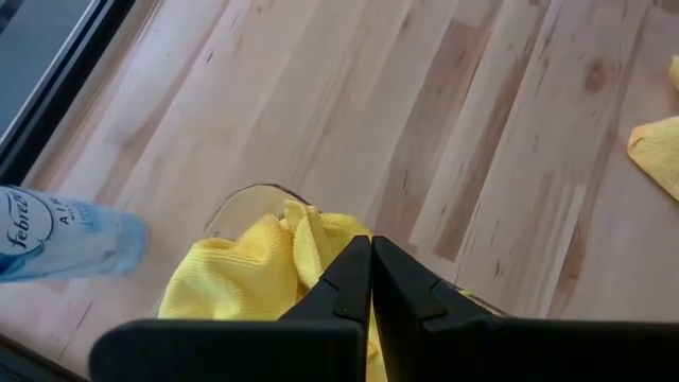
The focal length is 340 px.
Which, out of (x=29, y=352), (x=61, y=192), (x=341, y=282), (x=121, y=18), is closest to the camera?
(x=341, y=282)

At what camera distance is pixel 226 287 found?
19.1 cm

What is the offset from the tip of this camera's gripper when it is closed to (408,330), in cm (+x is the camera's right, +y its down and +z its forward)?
(0.3, 0.7, -4.3)

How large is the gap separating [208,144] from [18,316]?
22.7 cm

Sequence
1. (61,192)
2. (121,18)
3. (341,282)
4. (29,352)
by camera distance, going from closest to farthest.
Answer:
(341,282)
(29,352)
(61,192)
(121,18)

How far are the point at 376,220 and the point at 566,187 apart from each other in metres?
0.179

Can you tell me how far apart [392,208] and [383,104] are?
0.103m

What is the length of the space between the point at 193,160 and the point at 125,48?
5.88 inches

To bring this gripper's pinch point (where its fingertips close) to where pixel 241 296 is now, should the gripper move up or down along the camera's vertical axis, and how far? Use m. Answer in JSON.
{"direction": "down", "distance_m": 0.039}

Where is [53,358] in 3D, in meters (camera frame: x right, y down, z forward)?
(-0.253, 0.144, 0.299)

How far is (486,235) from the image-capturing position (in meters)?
0.310

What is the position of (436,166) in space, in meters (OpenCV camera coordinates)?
(0.089, -0.026, 0.324)

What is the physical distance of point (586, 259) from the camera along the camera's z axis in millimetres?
303

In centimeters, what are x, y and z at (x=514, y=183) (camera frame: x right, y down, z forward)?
(16.0, -1.0, 31.8)

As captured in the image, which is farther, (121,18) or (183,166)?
(121,18)

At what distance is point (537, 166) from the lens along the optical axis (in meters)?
0.321

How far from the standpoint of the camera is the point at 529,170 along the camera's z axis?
320mm

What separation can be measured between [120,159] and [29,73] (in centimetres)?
13.6

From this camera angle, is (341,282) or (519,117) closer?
(341,282)

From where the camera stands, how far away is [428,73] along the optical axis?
1.123 feet

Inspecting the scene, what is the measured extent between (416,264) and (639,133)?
356mm

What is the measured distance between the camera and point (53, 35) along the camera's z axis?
14.05 inches

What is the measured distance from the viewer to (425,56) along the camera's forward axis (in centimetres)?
34.6

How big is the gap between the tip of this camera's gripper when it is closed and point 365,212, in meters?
0.208

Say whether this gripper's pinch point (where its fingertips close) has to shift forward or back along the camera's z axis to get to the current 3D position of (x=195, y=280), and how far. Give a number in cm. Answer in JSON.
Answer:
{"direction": "forward", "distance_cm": 8.4}

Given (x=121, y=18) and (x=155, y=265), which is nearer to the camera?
(x=155, y=265)

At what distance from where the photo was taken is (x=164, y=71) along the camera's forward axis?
0.351m
